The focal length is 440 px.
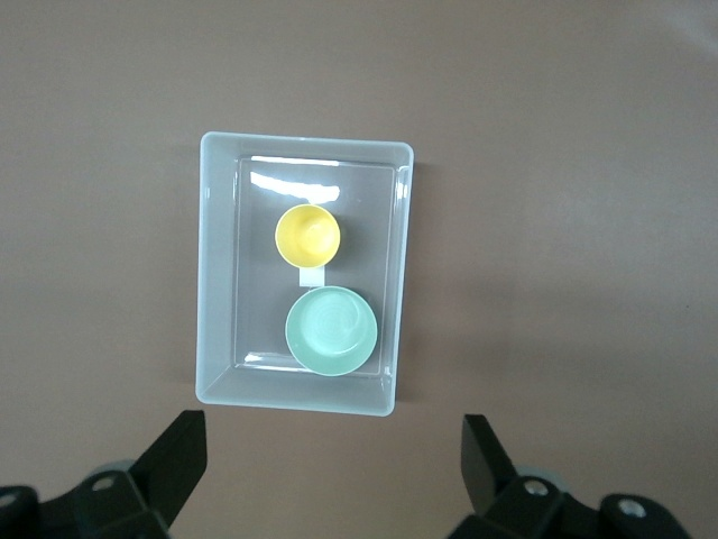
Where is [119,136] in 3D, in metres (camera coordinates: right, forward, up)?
(-0.330, 0.585, 0.187)

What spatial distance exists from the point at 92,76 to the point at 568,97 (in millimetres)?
635

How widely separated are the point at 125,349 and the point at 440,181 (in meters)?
0.501

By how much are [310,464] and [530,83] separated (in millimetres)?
607

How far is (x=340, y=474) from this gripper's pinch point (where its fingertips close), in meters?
0.517

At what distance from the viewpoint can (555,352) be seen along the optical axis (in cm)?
60.4

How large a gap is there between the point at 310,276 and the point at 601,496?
1.727ft

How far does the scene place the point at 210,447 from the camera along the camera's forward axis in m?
0.627

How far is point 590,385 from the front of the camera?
23.94 inches

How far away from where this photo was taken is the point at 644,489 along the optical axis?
62.2 centimetres

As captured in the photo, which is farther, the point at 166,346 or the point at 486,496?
the point at 166,346

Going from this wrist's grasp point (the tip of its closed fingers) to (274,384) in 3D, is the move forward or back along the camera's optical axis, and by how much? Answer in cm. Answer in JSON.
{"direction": "forward", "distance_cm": 40.6}

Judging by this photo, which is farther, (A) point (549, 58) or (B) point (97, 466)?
(B) point (97, 466)

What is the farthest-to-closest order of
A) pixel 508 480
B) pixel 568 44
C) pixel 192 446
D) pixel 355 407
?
1. pixel 568 44
2. pixel 355 407
3. pixel 192 446
4. pixel 508 480

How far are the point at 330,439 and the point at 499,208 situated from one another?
15.82 inches

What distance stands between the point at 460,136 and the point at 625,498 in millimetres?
538

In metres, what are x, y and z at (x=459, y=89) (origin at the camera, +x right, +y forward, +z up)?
(0.128, 0.572, 0.244)

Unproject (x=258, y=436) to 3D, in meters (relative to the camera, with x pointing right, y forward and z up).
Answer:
(-0.150, 0.624, -0.233)

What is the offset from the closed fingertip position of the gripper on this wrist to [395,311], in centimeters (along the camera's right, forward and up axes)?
(5.0, 35.8, 1.8)

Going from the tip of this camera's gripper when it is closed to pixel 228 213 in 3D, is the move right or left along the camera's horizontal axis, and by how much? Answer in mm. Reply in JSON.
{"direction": "left", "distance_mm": 165}

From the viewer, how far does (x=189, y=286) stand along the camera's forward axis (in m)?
0.605

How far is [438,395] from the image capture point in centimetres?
61.4

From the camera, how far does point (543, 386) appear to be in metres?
0.610

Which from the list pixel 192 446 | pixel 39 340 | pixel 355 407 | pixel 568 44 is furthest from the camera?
pixel 39 340

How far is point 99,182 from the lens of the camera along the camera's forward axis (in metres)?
0.592

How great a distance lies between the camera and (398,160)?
540mm

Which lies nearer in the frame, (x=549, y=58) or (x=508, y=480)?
(x=508, y=480)
